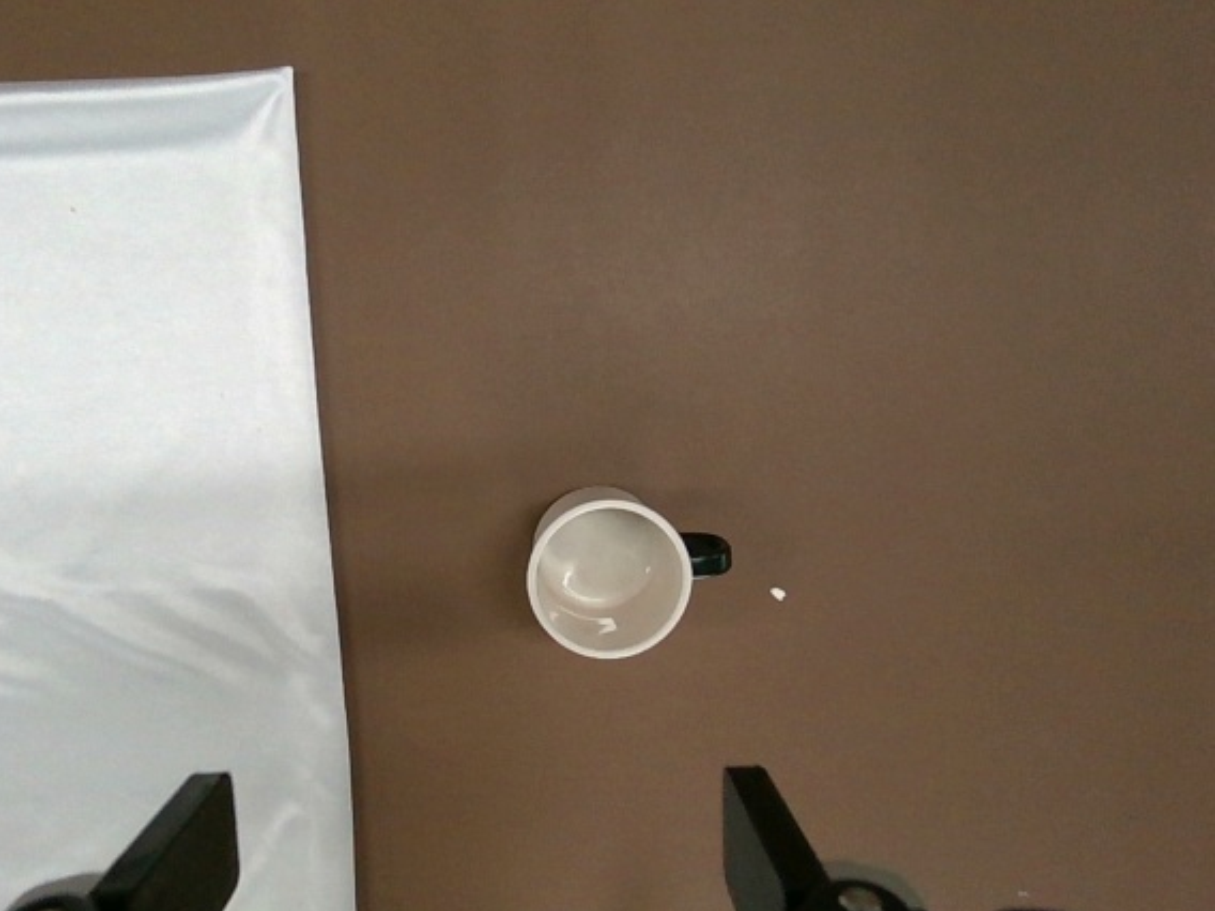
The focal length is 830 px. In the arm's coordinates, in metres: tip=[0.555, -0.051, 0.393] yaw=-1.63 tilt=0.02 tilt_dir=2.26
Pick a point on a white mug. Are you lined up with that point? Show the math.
White mug: at (612, 572)
Where the gripper would land: (520, 495)
Error right in the image ≈ 0.061 m
Error up in the image ≈ -0.053 m
Image right, in the arm's axes = (cos(yaw), sin(yaw)) = (cos(-1.63), sin(-1.63)) = (-0.059, -0.998)
Image up, in the arm's axes = (-sin(yaw), cos(yaw)) = (0.998, -0.059)
Move = error right × image right + error up × image up = 0.061 × (-0.059, -0.998) + (-0.053) × (0.998, -0.059) = (-0.056, -0.058) m
New position = tip + move = (0.555, -0.051) + (-0.056, -0.058) = (0.499, -0.109) m
Length of the move = √((-0.056)² + (-0.058)²) = 0.081 m
Lined up (within 0.02 m)? 0.081 ≥ 0.02, so no
